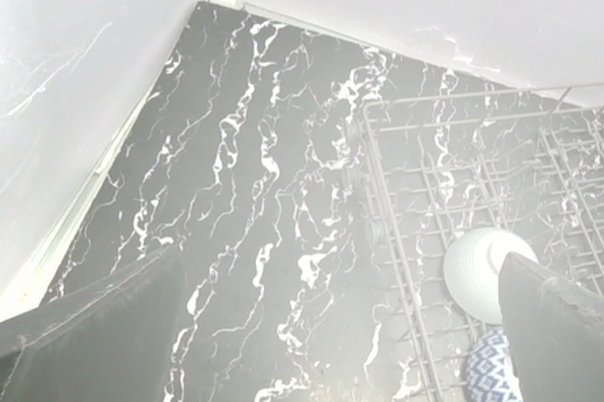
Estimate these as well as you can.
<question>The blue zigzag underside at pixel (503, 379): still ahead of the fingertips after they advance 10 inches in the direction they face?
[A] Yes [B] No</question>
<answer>[B] No</answer>
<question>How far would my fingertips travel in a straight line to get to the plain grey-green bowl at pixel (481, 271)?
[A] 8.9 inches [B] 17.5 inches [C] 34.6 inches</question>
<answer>[B] 17.5 inches</answer>
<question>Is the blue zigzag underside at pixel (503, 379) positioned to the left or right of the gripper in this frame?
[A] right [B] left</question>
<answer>[A] right</answer>
